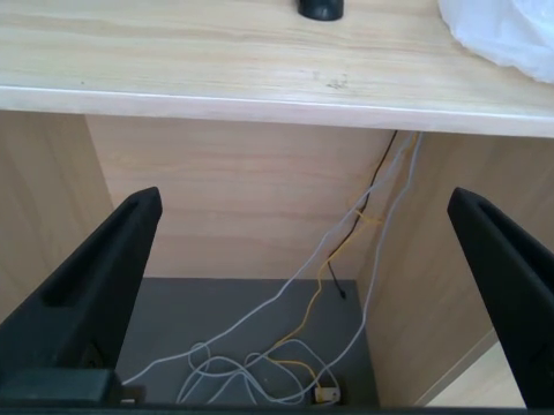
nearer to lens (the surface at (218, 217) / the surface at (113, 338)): the surface at (113, 338)
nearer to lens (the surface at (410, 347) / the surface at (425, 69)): the surface at (425, 69)
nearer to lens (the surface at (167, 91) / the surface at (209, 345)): the surface at (167, 91)
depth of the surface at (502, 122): 29.1 cm
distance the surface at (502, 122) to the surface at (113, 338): 30.4 cm
